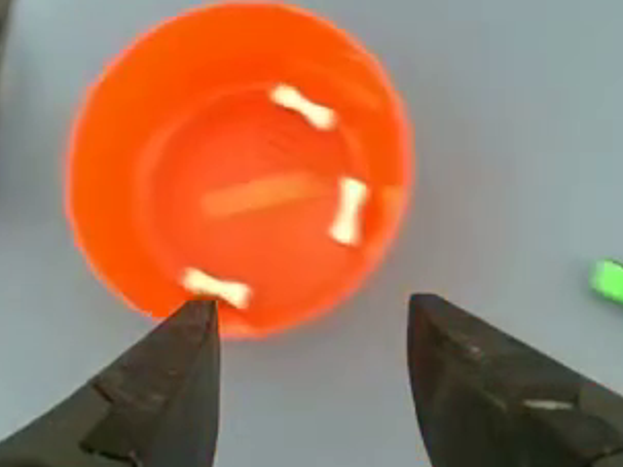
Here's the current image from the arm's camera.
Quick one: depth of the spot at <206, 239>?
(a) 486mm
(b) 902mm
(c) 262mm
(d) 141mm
(c)
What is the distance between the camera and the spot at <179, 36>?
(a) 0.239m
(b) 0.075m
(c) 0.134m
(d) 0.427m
(a)
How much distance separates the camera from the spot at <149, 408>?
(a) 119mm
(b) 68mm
(b)
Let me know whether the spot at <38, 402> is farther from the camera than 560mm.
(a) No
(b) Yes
(a)
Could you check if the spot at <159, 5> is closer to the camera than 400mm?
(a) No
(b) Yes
(b)
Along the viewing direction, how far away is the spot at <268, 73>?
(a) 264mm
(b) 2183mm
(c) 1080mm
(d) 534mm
(a)
